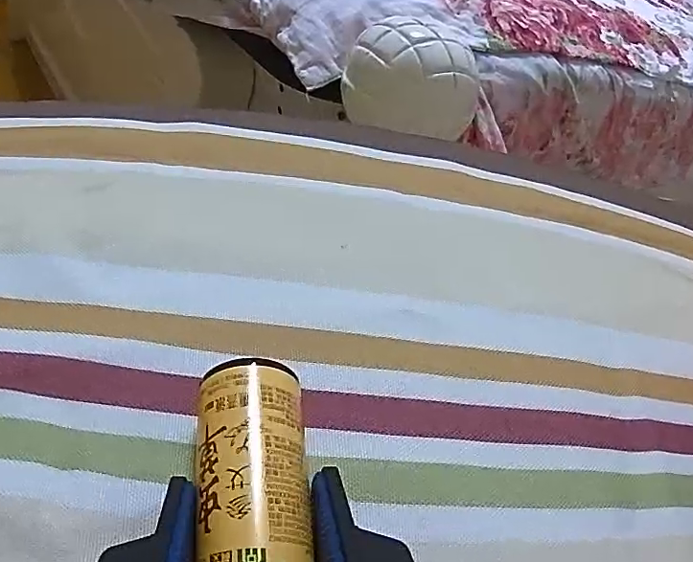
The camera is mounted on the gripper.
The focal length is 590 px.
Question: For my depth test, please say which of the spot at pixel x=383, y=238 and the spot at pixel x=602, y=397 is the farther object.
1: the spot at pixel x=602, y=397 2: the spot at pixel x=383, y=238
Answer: 2

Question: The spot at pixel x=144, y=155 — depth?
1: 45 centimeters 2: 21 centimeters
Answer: 2

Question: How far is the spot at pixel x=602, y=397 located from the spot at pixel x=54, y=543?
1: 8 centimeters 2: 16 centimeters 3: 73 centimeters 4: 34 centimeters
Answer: 2

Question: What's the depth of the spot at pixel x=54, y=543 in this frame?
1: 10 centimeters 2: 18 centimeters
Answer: 1

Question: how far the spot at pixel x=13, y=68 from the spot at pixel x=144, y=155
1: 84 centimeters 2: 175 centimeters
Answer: 2

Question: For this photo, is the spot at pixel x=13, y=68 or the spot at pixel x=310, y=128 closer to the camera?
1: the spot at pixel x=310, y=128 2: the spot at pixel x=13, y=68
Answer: 1

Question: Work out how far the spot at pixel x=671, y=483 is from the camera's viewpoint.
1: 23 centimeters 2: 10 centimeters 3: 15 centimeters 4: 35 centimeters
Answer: 3

